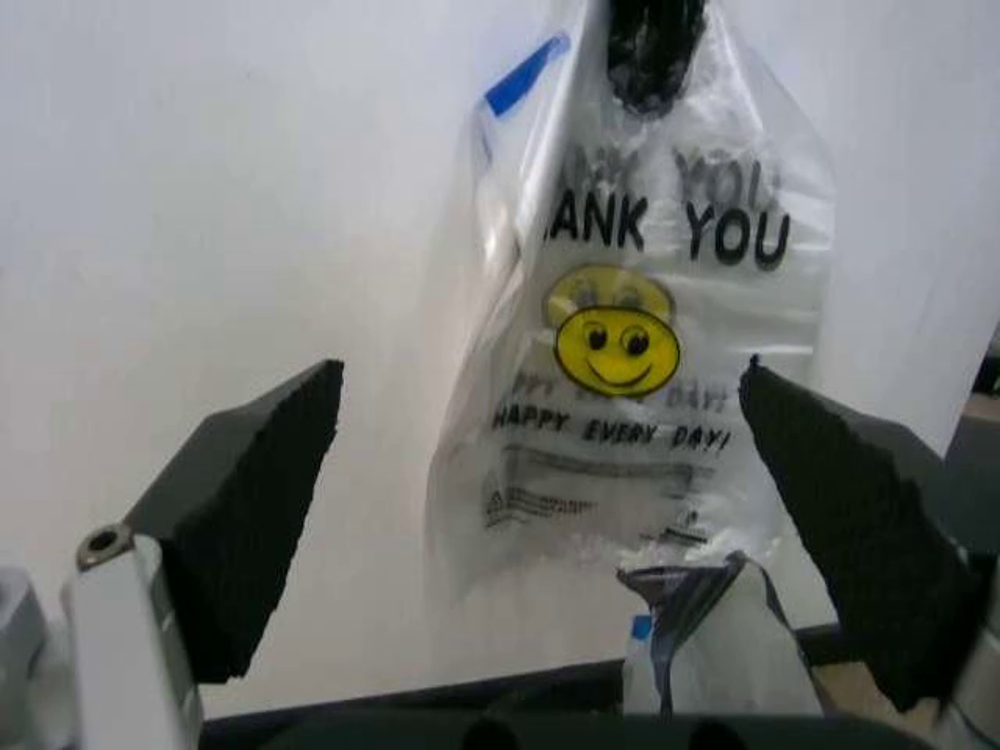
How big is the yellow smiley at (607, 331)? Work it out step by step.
Physical span: about 9.2 cm
Edges: (556, 340), (665, 322)
Apparent span = sqrt((665 - 556)^2 + (340 - 322)^2) = 110 px
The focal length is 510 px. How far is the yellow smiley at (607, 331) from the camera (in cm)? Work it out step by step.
Depth = focal length * physical span / apparent span = 510 * 9.2 / 110 = 42.7 cm
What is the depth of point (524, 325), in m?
0.416
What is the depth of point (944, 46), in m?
0.453
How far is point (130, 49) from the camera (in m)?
0.318
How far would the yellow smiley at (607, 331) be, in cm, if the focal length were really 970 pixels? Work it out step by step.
Depth = focal length * physical span / apparent span = 970 * 9.2 / 110 = 81.1 cm
